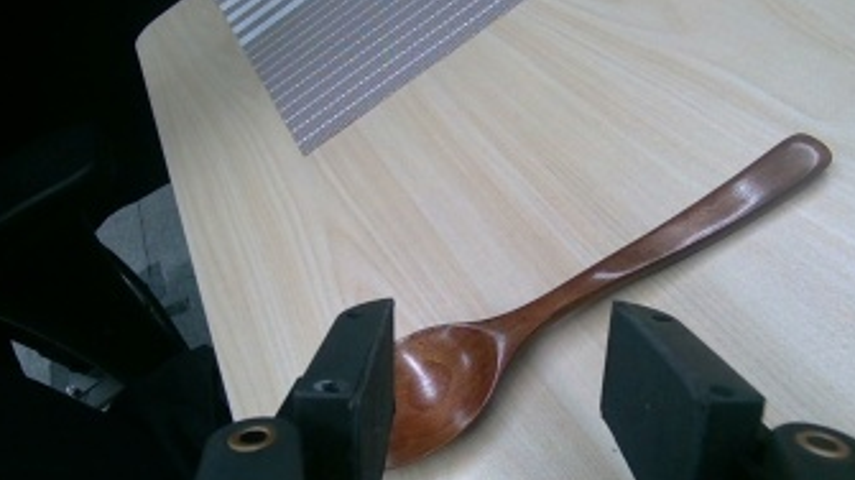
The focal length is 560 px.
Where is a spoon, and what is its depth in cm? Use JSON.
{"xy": [453, 358], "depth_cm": 17.4}
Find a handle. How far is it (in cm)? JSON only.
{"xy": [795, 162], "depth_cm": 16.9}
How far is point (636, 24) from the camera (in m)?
0.238
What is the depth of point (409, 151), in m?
0.253
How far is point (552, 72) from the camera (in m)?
0.242
